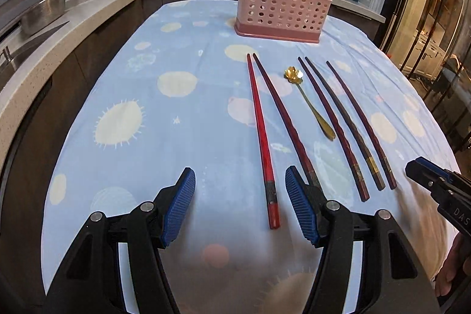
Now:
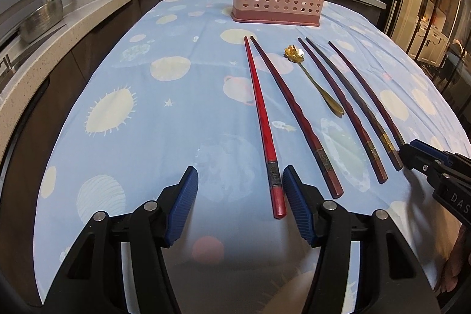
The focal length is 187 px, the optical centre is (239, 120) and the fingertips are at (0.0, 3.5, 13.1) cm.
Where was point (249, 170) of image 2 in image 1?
[250, 188]
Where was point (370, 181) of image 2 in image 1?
[353, 199]
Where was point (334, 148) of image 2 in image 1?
[324, 170]
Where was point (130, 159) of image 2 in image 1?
[142, 173]
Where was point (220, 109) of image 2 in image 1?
[225, 130]
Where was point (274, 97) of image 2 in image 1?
[274, 119]
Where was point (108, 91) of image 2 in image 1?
[115, 102]
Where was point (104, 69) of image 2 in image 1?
[110, 77]
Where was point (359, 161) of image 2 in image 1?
[345, 181]
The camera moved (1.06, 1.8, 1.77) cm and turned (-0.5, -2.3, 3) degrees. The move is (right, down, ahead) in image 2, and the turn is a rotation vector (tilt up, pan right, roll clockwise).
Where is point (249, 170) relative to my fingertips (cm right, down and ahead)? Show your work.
Match in image 1: (250, 188)
Lens distortion: too large to triangulate
Estimated depth ≈ 12.7 cm
Right of the camera = (x − centre x) × depth ÷ focal length = (249 − 239) × 12.7 ÷ 187 = 0.7 cm
Down from the camera = (y − centre y) × depth ÷ focal length = (170 − 120) × 12.7 ÷ 187 = 3.4 cm
Offset = (right, down, depth) − fingertips = (0.7, 3.4, 12.7) − (0.0, 3.5, 13.1) = (0.7, -0.1, -0.4) cm
Would closing now pinch that exact spot? yes
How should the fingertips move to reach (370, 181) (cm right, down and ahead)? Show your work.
Match in image 1: (353, 199)
Lens distortion: too large to triangulate
Estimated depth ≈ 11.8 cm
Right of the camera ≈ 10.6 cm
Down from the camera ≈ 4.9 cm
Offset = (right, down, depth) − fingertips = (10.6, 4.9, 11.8) − (0.0, 3.5, 13.1) = (10.6, 1.4, -1.3) cm
Would closing now pinch that exact spot? no
